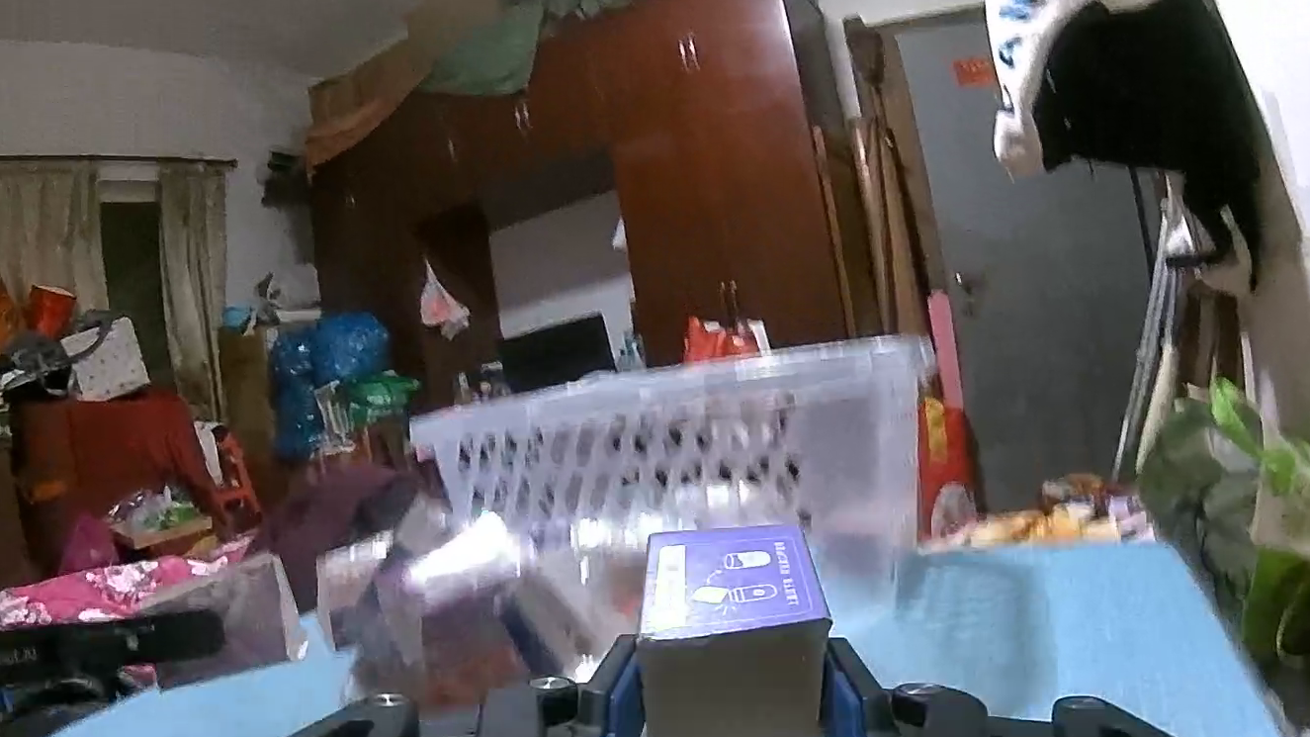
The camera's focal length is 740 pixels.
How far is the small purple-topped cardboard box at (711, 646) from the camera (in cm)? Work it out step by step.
Actual size ≈ 3.0 cm
Edge pixels: (638, 650), (825, 641)
Size in the image = √((825 - 638)² + (650 - 641)²) = 187 px
Depth = focal length × actual size / size in the image = 740 × 3.0 / 187 = 11.9 cm
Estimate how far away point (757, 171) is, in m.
2.412
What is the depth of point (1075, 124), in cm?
101.1
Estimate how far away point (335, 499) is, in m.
1.256
